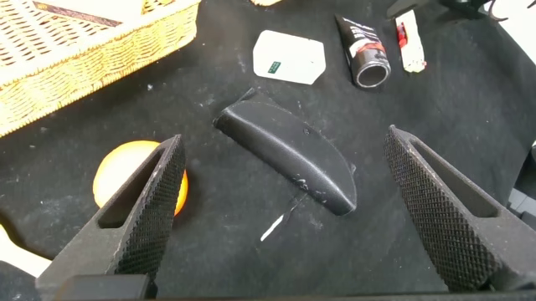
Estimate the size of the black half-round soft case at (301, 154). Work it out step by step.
Physical size ≈ 16.5 cm
Opposite edges: (232, 104), (356, 195)
Apparent size = sqrt((356 - 232)^2 + (195 - 104)^2) = 154 px
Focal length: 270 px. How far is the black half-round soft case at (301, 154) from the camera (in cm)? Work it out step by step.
Depth = focal length * physical size / apparent size = 270 * 16.5 / 154 = 28.9 cm
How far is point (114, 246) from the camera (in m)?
0.069
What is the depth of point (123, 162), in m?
0.212
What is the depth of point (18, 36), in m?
0.253
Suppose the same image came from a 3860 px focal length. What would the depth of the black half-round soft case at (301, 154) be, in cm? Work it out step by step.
Depth = focal length * physical size / apparent size = 3860 * 16.5 / 154 = 413.6 cm
